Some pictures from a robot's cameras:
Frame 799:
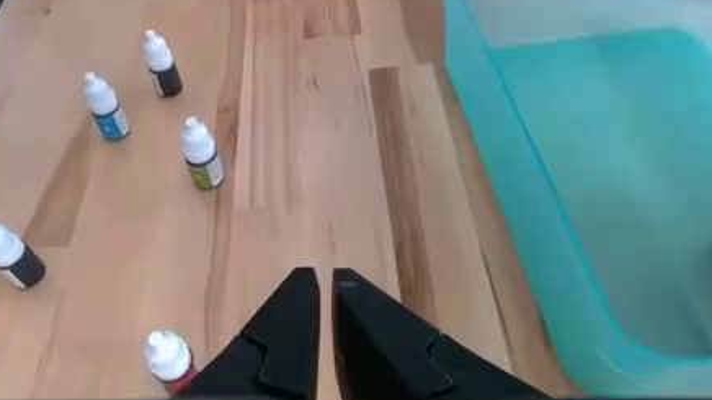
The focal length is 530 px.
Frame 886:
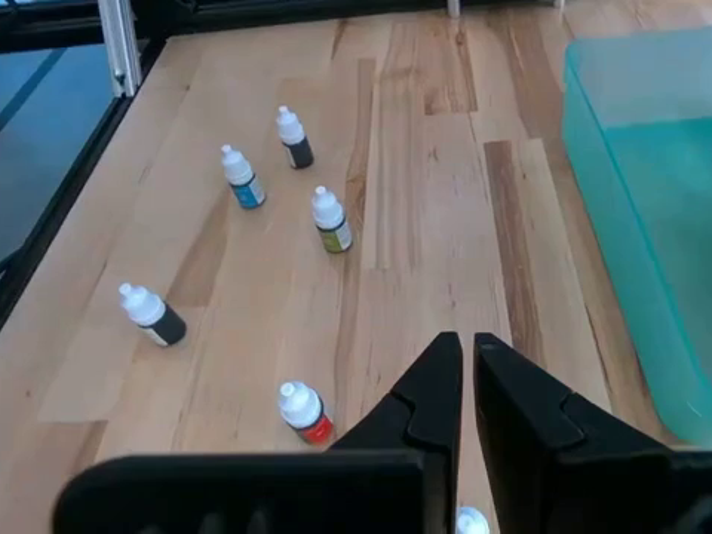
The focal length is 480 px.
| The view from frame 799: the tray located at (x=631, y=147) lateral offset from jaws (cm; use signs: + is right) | +19 |
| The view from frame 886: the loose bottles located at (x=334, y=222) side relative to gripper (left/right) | left |
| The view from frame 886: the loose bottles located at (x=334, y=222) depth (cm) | 29 |
